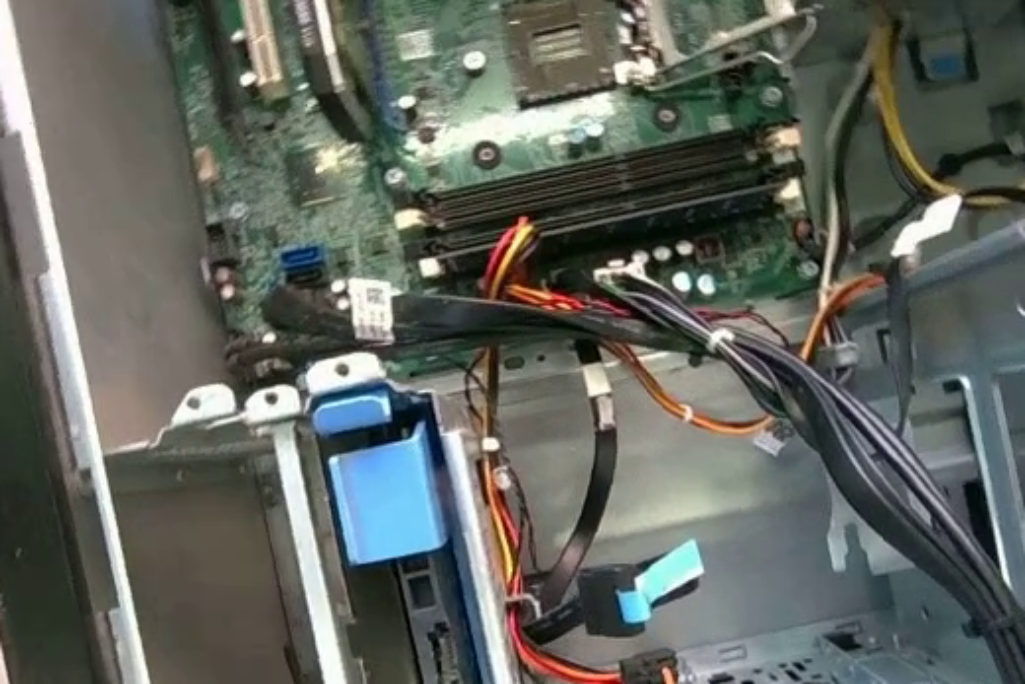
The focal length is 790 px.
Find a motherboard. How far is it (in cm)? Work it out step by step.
Pixel: (383, 113)
Edge pixels: (195, 151), (791, 114)
Size in the image = √((791 − 195)² + (151 − 114)²) = 597 px
Physical size ≈ 24.4 cm
Depth = focal length × physical size ÷ size in the image = 790 × 24.4 ÷ 597 = 32.3 cm
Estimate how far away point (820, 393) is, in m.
0.238
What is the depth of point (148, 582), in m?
0.226
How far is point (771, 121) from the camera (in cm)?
31.3
